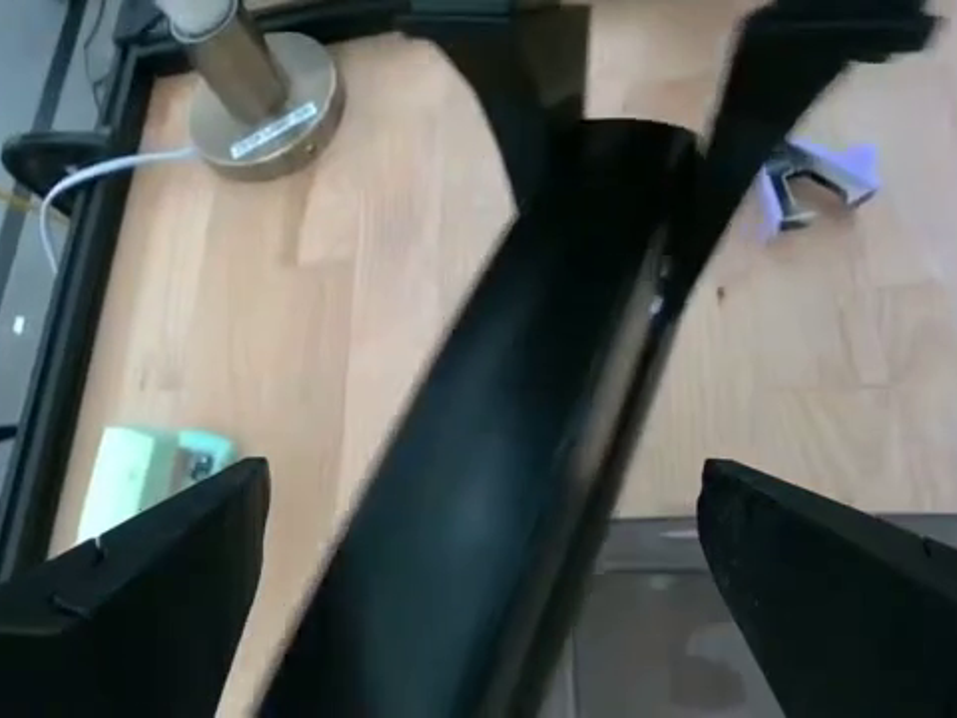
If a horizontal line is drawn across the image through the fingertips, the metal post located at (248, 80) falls above it.
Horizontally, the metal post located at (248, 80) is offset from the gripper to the left.
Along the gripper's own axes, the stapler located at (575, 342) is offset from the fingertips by 1.7 cm to the right, 2.1 cm up and 1.0 cm forward.
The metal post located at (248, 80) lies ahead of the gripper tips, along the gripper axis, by 28.7 cm.
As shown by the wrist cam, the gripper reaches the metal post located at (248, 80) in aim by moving up.
